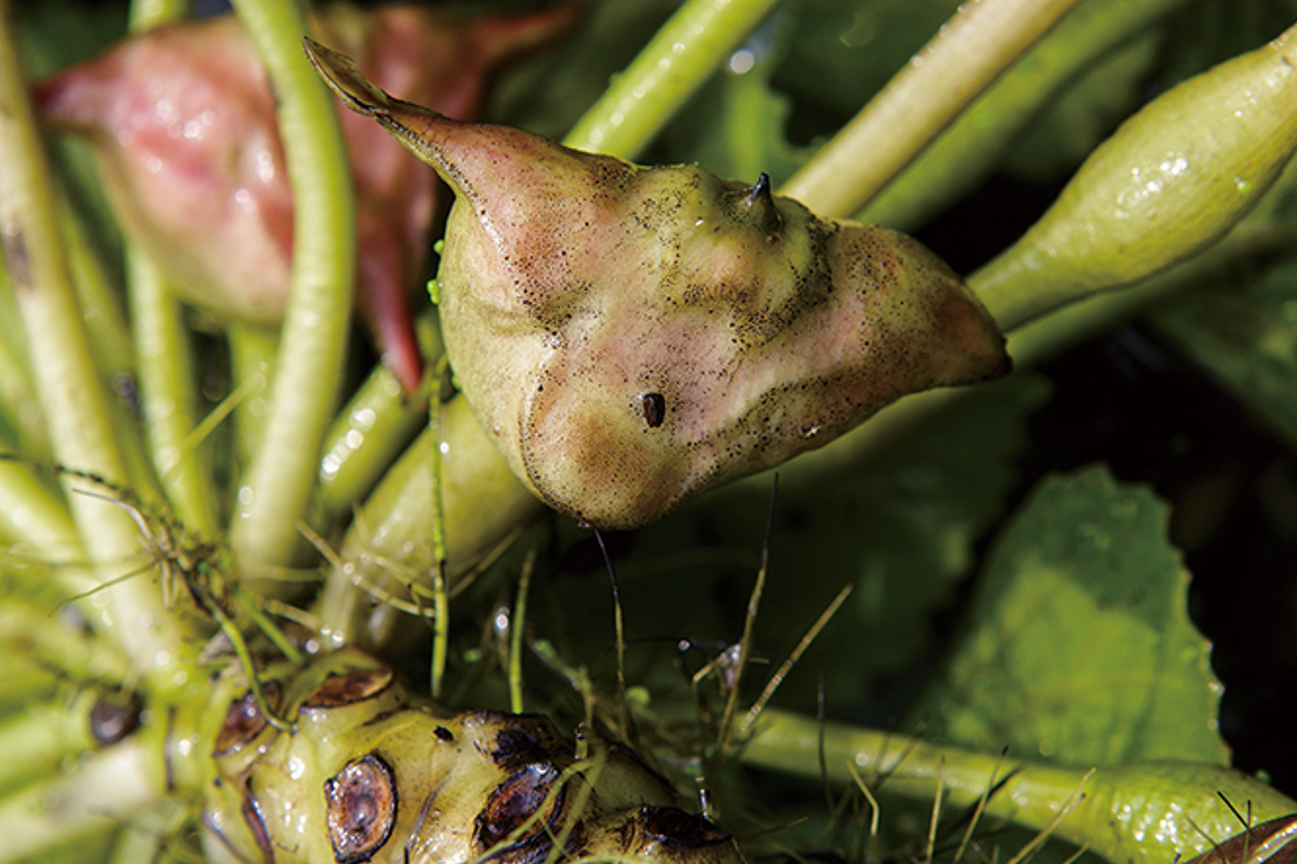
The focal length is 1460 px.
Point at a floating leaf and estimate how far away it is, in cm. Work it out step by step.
Position in the image: (1081, 638)
Edges: (1077, 474), (1085, 763)
Apparent size = √((1085 − 1077)² + (763 − 474)²) = 289 px
Real size ≈ 2.4 cm
Depth = focal length × real size ÷ apparent size = 1460 × 2.4 ÷ 289 = 12.1 cm
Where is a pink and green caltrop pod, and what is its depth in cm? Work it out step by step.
Position in the image: (664, 313)
Edges: (307, 49), (1003, 371)
Apparent size = √((1003 − 307)² + (371 − 49)²) = 767 px
Real size ≈ 4.5 cm
Depth = focal length × real size ÷ apparent size = 1460 × 4.5 ÷ 767 = 8.6 cm
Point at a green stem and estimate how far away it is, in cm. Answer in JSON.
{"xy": [22, 194], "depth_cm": 11.2}
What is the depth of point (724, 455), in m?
0.087
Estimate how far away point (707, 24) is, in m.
0.106
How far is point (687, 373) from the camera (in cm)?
8.5
